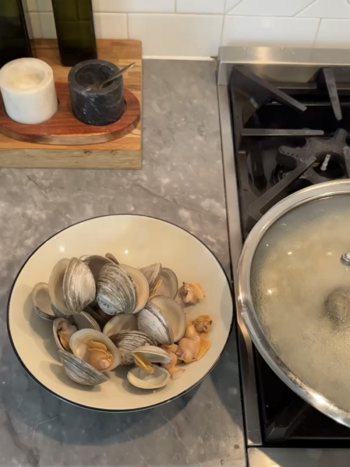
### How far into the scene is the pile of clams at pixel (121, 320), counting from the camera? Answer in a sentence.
In camera coordinates, the pile of clams at pixel (121, 320) has a depth of 100.4 cm.

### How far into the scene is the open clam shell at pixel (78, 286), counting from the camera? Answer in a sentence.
In camera coordinates, the open clam shell at pixel (78, 286) has a depth of 96.6 cm.

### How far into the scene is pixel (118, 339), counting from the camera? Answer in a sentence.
In camera coordinates, pixel (118, 339) has a depth of 97.2 cm.

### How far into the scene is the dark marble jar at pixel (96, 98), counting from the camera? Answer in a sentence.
In camera coordinates, the dark marble jar at pixel (96, 98) has a depth of 116.9 cm.

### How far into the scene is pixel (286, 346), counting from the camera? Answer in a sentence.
In camera coordinates, pixel (286, 346) has a depth of 96.9 cm.

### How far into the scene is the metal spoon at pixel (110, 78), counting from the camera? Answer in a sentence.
In camera coordinates, the metal spoon at pixel (110, 78) has a depth of 117.6 cm.

